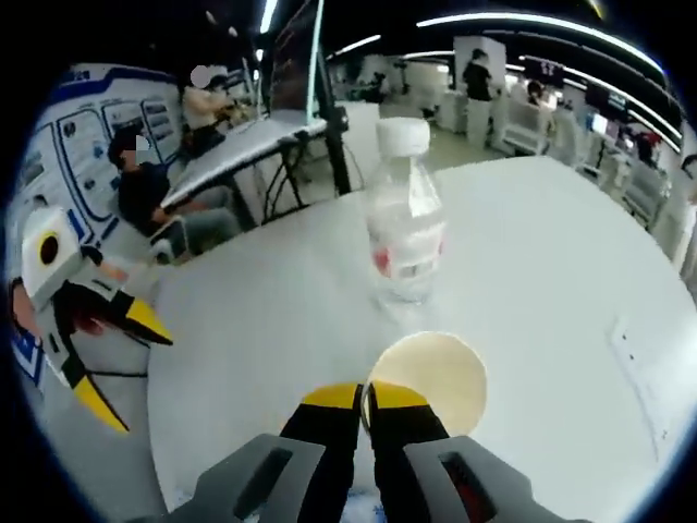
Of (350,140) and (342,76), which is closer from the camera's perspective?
(350,140)

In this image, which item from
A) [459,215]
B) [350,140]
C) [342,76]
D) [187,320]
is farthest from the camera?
[342,76]

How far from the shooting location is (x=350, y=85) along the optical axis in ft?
10.931

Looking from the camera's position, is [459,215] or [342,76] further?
[342,76]

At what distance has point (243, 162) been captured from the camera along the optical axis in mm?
263

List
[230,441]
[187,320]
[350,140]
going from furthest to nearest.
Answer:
[350,140]
[187,320]
[230,441]

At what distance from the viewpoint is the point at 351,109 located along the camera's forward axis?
1.352 metres

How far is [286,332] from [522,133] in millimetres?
2602

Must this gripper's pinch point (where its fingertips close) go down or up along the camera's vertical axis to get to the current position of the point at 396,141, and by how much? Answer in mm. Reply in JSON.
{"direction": "up", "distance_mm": 128}

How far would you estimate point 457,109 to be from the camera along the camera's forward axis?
2.519 m

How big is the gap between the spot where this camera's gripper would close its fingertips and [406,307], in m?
0.113

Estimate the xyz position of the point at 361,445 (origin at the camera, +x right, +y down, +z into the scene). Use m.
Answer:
(0.002, 0.138, 0.147)

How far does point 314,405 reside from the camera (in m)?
0.078

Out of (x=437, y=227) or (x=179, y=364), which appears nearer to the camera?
(x=437, y=227)

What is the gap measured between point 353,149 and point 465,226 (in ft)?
4.983

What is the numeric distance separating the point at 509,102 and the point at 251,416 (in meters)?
2.737

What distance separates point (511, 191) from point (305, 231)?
1.341 ft

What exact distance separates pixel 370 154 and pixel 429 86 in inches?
110.28

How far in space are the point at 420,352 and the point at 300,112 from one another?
1.100 ft

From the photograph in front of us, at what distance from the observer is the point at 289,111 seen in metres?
0.313

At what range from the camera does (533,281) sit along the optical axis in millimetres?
230

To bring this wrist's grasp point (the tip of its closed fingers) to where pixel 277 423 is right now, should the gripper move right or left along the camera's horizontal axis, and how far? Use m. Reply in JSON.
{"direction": "left", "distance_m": 0.083}

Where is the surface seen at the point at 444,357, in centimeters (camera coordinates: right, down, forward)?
(4.8, 4.8, 11.6)

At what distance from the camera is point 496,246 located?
277mm

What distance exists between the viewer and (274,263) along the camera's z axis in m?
0.303

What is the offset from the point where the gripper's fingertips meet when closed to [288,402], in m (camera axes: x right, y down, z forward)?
(-0.075, 0.062, 0.049)

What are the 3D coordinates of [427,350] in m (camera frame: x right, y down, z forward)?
(0.038, 0.043, 0.119)
